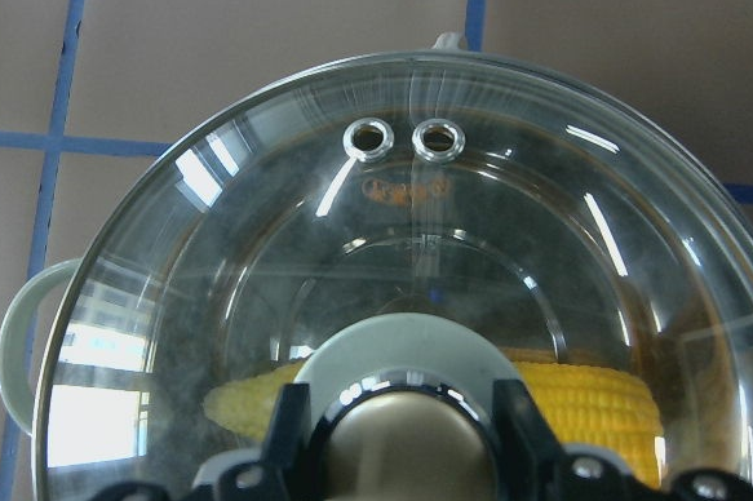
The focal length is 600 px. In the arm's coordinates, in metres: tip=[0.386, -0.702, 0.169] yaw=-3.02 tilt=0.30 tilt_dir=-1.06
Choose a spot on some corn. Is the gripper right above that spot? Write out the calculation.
Corn: at (594, 406)
Where the gripper would land: (400, 414)
Error right in the picture ≈ 0.065 m
Error up in the picture ≈ -0.007 m
Picture right, in the arm's axes = (cos(yaw), sin(yaw)) = (cos(-3.02), sin(-3.02)) = (-0.993, -0.121)
Picture up, in the arm's axes = (-sin(yaw), cos(yaw)) = (0.121, -0.993)
Move = error right × picture right + error up × picture up = 0.065 × (-0.993, -0.121) + (-0.007) × (0.121, -0.993) = (-0.065, -0.001) m
New position = tip + move = (0.386, -0.702) + (-0.065, -0.001) = (0.321, -0.703) m
Distance to move = √((-0.065)² + (-0.001)²) = 0.065 m
Lined up (within 0.02 m)? 0.065 ≥ 0.02, so no
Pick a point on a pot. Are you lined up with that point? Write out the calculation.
Pot: at (479, 193)
Where the gripper would land: (400, 414)
Error right in the picture ≈ 0.030 m
Error up in the picture ≈ 0.069 m
Picture right, in the arm's axes = (cos(yaw), sin(yaw)) = (cos(-3.02), sin(-3.02)) = (-0.993, -0.121)
Picture up, in the arm's axes = (-sin(yaw), cos(yaw)) = (0.121, -0.993)
Move = error right × picture right + error up × picture up = 0.030 × (-0.993, -0.121) + 0.069 × (0.121, -0.993) = (-0.021, -0.072) m
New position = tip + move = (0.386, -0.702) + (-0.021, -0.072) = (0.365, -0.774) m
Distance to move = √((-0.021)² + (-0.072)²) = 0.075 m
Lined up (within 0.02 m)? 0.075 ≥ 0.02, so no
